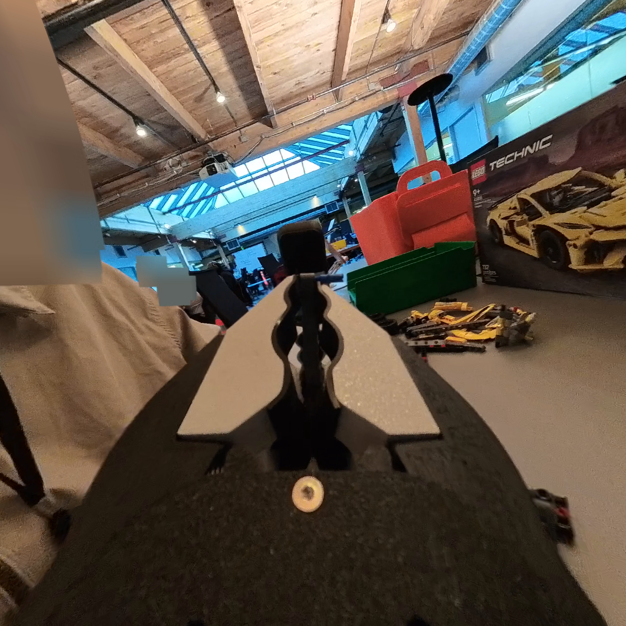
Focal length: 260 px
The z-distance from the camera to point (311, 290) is 5.2in.
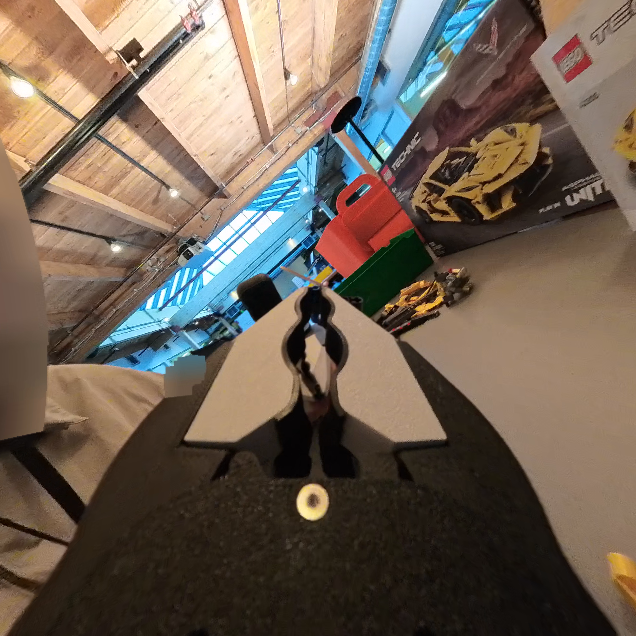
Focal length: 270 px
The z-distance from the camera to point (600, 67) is 8.0in.
